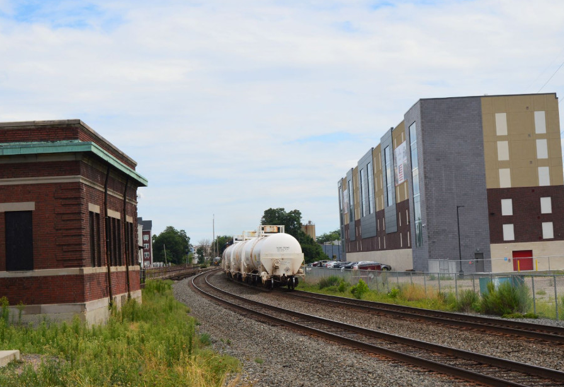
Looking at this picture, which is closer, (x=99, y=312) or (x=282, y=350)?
(x=282, y=350)

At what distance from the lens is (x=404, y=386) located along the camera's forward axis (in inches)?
401

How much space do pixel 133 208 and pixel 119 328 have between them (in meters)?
12.2

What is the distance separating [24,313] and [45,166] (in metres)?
4.12

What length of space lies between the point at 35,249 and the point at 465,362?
12.1 meters

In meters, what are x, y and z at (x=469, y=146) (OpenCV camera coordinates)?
(18.63, -4.62, 62.05)

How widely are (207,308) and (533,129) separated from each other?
1809 inches

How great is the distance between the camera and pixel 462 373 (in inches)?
423

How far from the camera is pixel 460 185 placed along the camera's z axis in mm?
61714

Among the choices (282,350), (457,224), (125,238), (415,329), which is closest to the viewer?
(282,350)

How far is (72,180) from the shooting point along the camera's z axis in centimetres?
1799

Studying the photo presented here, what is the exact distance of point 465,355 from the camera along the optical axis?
41.7 feet

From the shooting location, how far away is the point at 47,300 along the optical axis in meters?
17.7

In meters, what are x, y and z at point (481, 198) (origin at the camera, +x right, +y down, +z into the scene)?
(19.49, 0.49, 61.23)

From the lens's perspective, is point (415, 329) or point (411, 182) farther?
point (411, 182)

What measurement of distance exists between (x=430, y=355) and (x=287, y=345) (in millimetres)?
3941

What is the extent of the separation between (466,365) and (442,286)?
18.3 metres

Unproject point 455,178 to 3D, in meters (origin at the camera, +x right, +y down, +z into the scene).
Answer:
(17.10, -1.49, 61.75)

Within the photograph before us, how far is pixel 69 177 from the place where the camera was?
59.1 ft

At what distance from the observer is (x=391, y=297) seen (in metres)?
29.9

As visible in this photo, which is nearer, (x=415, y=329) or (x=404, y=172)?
(x=415, y=329)

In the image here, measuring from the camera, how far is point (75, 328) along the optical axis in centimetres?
1620

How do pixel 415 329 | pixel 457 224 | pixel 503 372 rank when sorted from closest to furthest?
1. pixel 503 372
2. pixel 415 329
3. pixel 457 224
